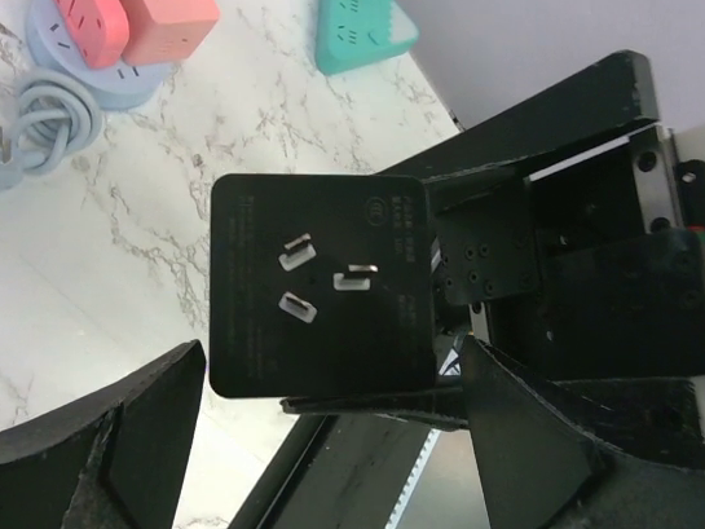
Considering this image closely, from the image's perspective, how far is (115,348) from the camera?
1.220ft

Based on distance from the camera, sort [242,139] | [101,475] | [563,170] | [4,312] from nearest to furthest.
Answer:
[101,475]
[563,170]
[4,312]
[242,139]

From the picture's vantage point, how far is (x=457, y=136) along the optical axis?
166mm

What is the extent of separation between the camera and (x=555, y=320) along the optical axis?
0.558ft

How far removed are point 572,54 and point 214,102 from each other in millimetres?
457

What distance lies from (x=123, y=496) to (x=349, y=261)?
0.250 ft

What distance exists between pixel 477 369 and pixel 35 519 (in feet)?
0.322

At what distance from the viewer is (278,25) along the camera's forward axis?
1.765 ft

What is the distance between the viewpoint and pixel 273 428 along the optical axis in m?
0.445

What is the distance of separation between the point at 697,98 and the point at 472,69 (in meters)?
0.276

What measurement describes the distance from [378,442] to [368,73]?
1.392 feet

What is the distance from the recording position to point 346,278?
0.445 feet

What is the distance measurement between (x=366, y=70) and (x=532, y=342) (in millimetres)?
508

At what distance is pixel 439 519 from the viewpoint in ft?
1.822

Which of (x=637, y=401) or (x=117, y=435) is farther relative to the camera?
(x=637, y=401)

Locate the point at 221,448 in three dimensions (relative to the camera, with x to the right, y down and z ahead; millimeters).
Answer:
(-108, 152, 410)

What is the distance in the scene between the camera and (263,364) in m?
0.127

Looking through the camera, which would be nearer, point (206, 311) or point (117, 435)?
point (117, 435)

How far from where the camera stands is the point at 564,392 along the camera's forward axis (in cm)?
9.9

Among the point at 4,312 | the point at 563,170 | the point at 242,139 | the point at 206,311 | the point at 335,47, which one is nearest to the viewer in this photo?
the point at 563,170

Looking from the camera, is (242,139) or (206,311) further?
(242,139)

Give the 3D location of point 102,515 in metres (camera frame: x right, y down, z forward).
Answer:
(-0.042, 0.042, 0.082)

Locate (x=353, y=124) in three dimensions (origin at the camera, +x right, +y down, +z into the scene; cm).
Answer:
(0.1, -15.8, 58.2)
